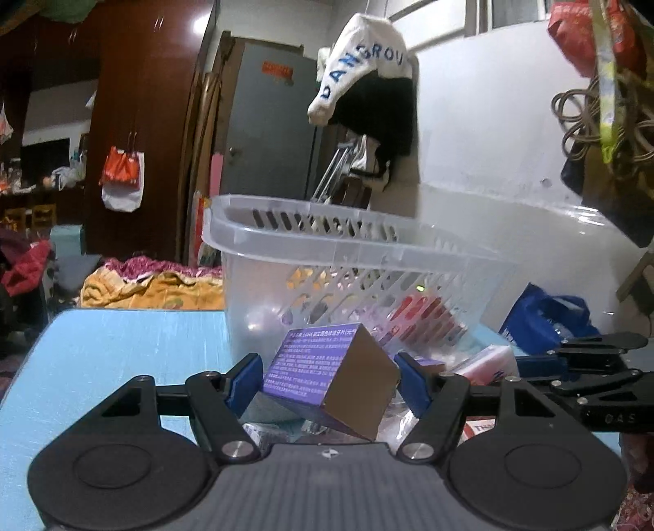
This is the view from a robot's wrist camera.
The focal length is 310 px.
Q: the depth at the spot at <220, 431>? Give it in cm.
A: Roughly 6.7 cm from the viewpoint.
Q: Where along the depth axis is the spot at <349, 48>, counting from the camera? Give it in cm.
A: Close to 92.6 cm.
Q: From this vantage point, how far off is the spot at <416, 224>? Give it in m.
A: Depth: 0.409 m.
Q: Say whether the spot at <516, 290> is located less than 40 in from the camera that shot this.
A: Yes.
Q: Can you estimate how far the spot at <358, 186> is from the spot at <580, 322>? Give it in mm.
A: roughly 1302 mm
